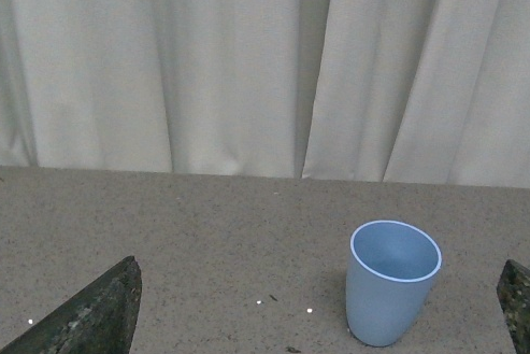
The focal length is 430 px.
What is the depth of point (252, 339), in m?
0.409
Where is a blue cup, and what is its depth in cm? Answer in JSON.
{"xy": [396, 259], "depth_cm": 42.2}
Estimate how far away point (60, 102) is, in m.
0.591
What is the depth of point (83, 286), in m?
0.453
